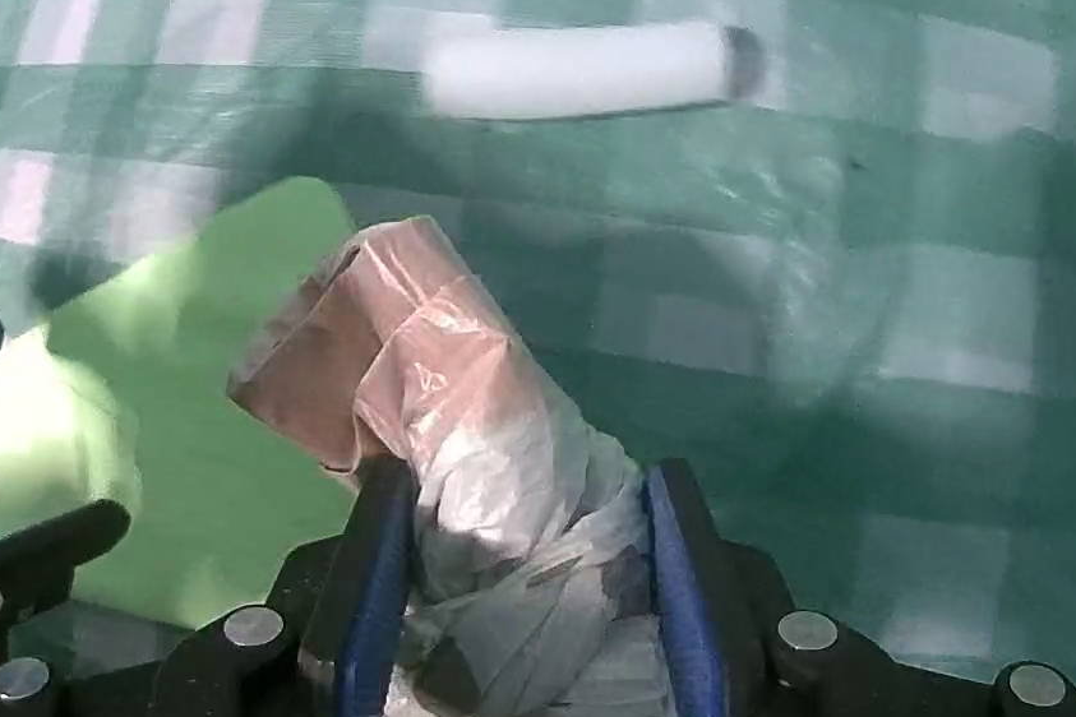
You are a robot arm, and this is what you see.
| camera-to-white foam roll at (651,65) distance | 16.7 centimetres |
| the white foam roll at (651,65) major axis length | 7.2 centimetres |
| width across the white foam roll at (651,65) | 2.0 centimetres |
